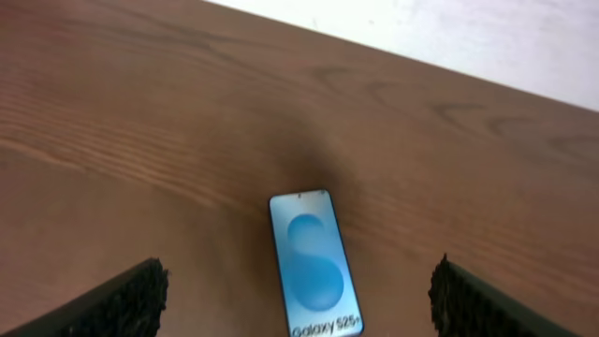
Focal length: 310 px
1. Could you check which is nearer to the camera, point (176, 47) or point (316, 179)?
Point (316, 179).
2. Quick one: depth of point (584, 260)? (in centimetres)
Approximately 38.1 centimeters.
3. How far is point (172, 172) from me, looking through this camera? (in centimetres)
Approximately 35.5 centimeters.
